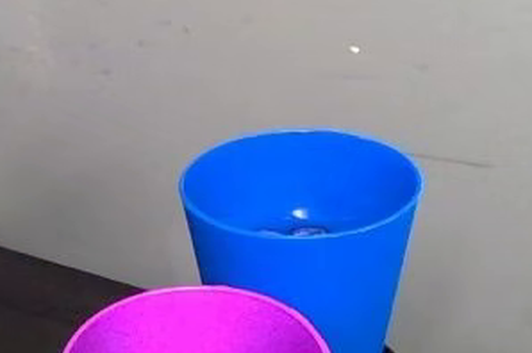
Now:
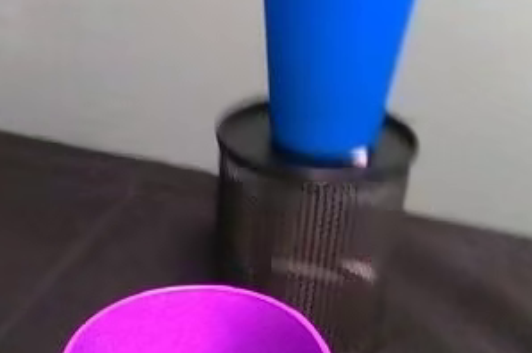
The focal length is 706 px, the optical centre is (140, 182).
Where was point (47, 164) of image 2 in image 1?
[35, 301]
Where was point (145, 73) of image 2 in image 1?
[180, 111]
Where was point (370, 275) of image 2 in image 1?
out of view
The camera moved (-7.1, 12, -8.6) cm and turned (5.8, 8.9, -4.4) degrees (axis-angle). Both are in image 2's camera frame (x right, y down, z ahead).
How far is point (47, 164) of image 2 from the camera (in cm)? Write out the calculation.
Match in image 1: (35, 301)
Lens distortion: small
With the camera's turn undone = (35, 301) rotated by (-5.8, -8.9, 4.4) degrees = (-97, 369)
Shift in y = 369 - 164 = 205 px
Pixels from centre = 369 - 182 = 187 px
Depth = (focal length * move down - pixels from centre * move ahead) / shift = (706 * 12 - 187 * (-8.6)) / 205 = (8472 - (-1608.2)) / 205 = 10080.2 / 205 = 49.2 cm
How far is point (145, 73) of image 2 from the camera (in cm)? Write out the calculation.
Match in image 1: (180, 111)
Lens distortion: small
With the camera's turn undone = (180, 111) rotated by (-5.8, -8.9, 4.4) degrees = (73, 182)
Shift in y = 182 - 73 = 109 px
Pixels from centre = 182 - 182 = 0 px
Depth = (focal length * move down - pixels from centre * move ahead) / shift = (706 * 12 - 0 * (-8.6)) / 109 = (8472 - 0) / 109 = 8472 / 109 = 77.7 cm
